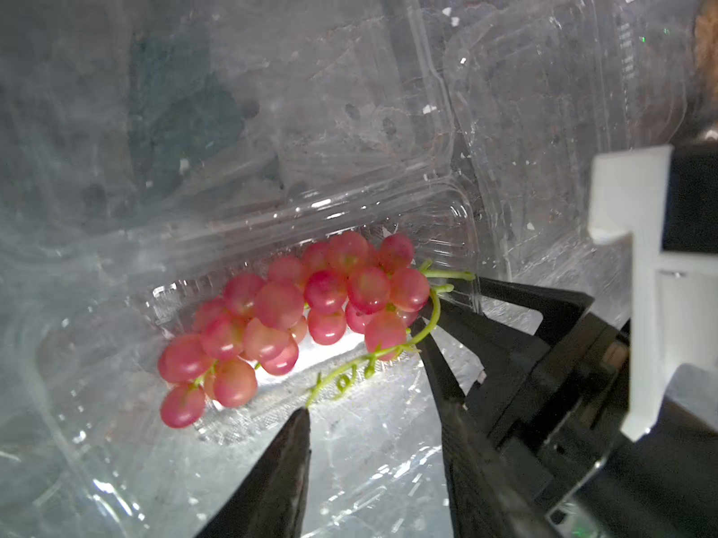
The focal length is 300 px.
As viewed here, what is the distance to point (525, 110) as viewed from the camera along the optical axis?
206 mm

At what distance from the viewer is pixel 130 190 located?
13.9 centimetres

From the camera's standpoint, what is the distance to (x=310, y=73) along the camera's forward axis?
153mm

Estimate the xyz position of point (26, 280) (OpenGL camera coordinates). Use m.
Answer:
(-0.139, -0.004, -0.135)

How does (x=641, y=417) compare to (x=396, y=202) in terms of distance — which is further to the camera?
(x=396, y=202)

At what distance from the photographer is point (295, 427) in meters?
0.084

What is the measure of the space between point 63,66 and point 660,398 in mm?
246

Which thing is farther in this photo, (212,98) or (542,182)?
(542,182)

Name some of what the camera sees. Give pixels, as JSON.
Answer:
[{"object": "open clear container", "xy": [454, 223]}]

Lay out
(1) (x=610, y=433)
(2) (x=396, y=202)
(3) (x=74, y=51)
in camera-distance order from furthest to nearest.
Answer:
(2) (x=396, y=202)
(3) (x=74, y=51)
(1) (x=610, y=433)

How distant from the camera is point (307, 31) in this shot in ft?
0.487

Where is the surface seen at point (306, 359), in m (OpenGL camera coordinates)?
(-0.031, -0.051, -0.187)

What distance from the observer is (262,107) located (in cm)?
14.9

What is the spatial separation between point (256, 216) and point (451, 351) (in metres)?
0.165

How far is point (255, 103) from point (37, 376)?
0.151m

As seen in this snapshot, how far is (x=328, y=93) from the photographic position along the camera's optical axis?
159mm

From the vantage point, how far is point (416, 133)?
0.592 ft

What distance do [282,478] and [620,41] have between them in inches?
13.81
